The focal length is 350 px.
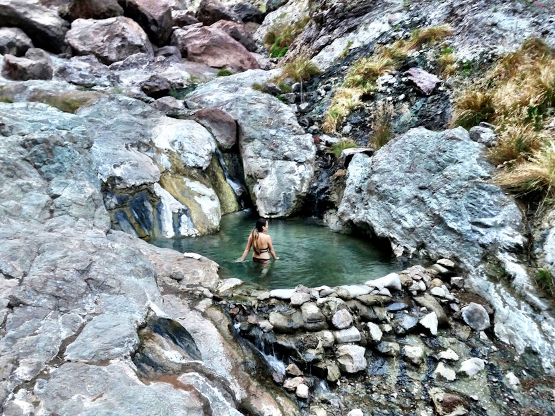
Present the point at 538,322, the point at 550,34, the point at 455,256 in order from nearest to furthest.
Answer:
the point at 538,322 < the point at 455,256 < the point at 550,34

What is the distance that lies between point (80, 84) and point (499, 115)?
1195cm

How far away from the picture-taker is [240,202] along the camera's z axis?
8594 millimetres

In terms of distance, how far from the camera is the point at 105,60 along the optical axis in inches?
561

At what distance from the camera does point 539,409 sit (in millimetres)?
2924

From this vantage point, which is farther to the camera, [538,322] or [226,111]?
[226,111]

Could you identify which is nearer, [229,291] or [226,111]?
[229,291]

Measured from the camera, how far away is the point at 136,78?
13195 mm

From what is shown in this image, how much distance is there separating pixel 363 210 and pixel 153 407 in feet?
16.9

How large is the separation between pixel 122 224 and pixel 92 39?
39.0 ft

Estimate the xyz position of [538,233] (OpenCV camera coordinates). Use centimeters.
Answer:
(302, 29, 410)

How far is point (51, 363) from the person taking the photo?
1969 millimetres

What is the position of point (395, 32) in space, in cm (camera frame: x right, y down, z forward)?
(354, -526, 1065)

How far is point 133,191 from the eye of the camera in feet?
21.4

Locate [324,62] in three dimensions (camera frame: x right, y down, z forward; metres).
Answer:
(1.53, -4.73, 11.51)

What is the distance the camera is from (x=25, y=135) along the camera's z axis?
4875 millimetres

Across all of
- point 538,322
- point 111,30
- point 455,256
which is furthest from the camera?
point 111,30

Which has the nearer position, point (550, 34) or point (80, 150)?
point (80, 150)

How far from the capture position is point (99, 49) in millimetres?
14344

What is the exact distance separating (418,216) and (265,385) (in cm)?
361

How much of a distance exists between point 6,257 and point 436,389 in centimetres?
371

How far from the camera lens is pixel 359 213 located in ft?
21.1

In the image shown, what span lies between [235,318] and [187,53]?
1473 centimetres
